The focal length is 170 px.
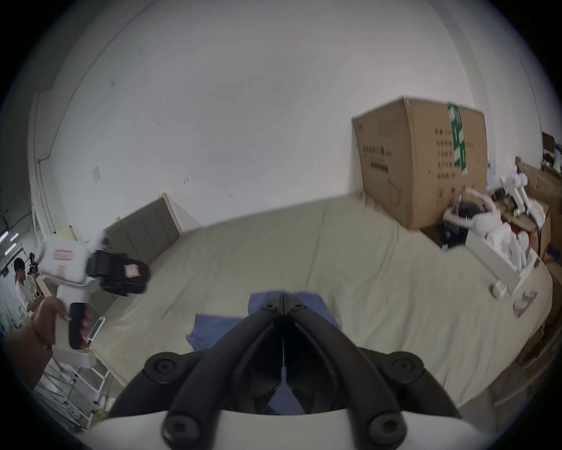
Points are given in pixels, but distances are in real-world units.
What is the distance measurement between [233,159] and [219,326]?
101.8cm

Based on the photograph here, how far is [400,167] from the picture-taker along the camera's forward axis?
1.797 feet

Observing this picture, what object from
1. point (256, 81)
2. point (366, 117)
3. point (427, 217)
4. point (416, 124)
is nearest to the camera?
point (416, 124)

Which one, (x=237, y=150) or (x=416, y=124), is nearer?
(x=416, y=124)

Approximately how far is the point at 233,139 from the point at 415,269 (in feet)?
3.91

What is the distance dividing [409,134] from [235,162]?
3.341 ft

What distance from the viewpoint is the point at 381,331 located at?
0.28 meters

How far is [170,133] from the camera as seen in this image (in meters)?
1.02

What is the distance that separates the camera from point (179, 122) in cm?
97.8

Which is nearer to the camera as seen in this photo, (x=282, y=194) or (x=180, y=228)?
(x=282, y=194)

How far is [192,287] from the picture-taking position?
0.60 meters

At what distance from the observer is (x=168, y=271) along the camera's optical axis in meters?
0.76

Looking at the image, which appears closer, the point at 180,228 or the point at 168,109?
the point at 168,109

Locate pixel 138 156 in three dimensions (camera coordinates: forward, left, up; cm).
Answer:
(109.7, 126.9, 61.3)

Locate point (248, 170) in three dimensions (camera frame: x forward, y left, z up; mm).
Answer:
(1120, 222, 372)

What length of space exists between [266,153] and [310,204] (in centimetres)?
44.3

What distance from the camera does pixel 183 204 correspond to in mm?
1264

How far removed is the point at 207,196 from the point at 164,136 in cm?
62.8

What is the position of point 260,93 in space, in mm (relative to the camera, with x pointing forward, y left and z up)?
(886, 134, 848)

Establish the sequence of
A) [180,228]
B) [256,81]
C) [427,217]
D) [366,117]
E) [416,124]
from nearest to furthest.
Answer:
[416,124] < [427,217] < [366,117] < [256,81] < [180,228]

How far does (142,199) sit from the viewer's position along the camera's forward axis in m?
1.27

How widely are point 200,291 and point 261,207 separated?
77.6cm

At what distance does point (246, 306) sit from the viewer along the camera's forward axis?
1.497ft
